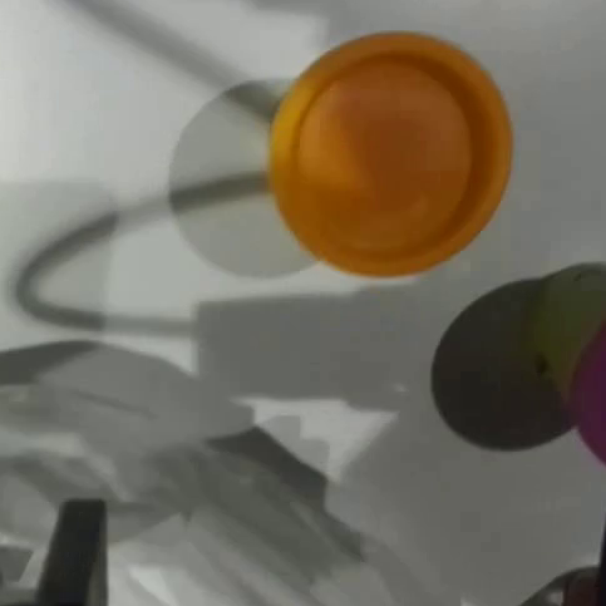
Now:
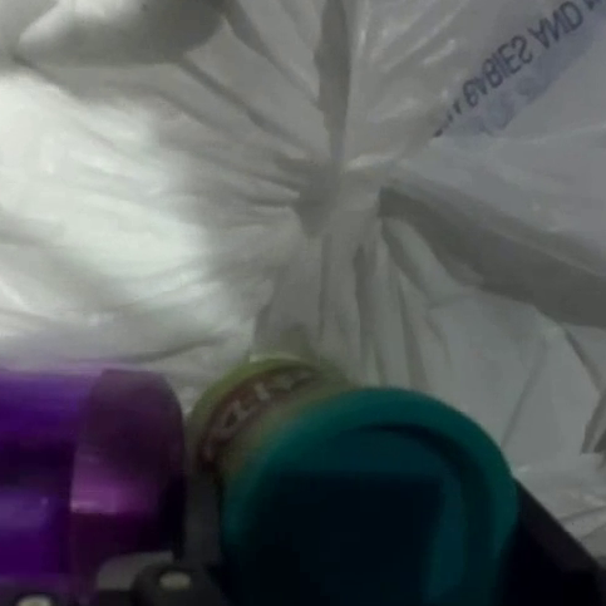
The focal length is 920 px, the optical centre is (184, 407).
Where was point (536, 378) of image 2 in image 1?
out of view
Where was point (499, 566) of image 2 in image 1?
on the gripper
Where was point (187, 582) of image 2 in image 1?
on the gripper
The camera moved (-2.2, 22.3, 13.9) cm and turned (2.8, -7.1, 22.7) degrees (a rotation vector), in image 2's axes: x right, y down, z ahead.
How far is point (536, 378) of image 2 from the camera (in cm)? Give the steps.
In image 1: out of view, so can't triangulate
Estimated depth ≈ 19.0 cm
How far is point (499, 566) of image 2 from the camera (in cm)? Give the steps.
In image 1: it moves with the camera, so can't triangulate
Estimated depth ≈ 14.5 cm
